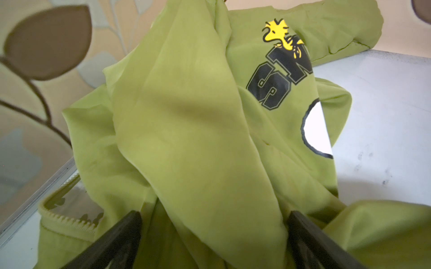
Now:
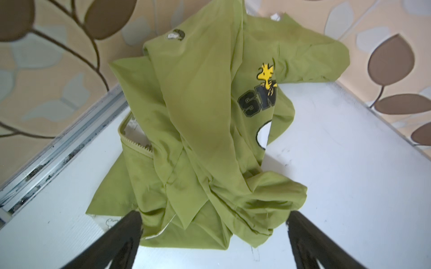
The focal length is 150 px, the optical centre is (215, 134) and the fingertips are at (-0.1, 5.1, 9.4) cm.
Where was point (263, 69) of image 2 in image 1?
[270, 27]
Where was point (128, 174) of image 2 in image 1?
out of view
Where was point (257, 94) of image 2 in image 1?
[275, 63]
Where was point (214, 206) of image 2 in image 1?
out of view
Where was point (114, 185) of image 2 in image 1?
out of view
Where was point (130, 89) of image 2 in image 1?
[80, 132]
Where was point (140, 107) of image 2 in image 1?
[88, 150]
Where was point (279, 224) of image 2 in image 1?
out of view
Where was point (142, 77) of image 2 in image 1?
[101, 110]
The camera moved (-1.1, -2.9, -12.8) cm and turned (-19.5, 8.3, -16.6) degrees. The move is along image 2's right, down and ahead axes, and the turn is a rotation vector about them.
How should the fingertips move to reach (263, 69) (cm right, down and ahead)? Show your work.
In image 1: (270, 27)
Lens distortion: small
Corrected for the turn = (270, 27) rotated by (19.5, -8.3, 16.6) degrees = (306, -38)
Disparity in y = -38 − 69 = -107 px
Pixels from centre = -38 − 134 = -172 px
Depth = (focal length × move down − pixels from centre × move ahead) ÷ disparity = (150 × (-2.9) − (-172) × (-12.8)) ÷ (-107) = (-435 − 2201.6) ÷ (-107) = -2636.6 ÷ (-107) = 24.6 cm
Right of the camera ≈ 8.0 cm
Down from the camera ≈ -10.1 cm
From the fingertips = (right, down, depth) − fingertips = (8.0, -10.1, 24.6) − (-0.1, 5.1, 9.4) = (8.1, -15.2, 15.2) cm
Between the fingers? no
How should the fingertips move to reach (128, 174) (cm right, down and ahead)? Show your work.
In image 1: out of view, so can't triangulate
Depth ≈ 23.5 cm
Right of the camera ≈ -13.7 cm
Down from the camera ≈ 5.9 cm
From the fingertips = (right, down, depth) − fingertips = (-13.7, 5.9, 23.5) − (-0.1, 5.1, 9.4) = (-13.6, 0.8, 14.1) cm
Between the fingers? no
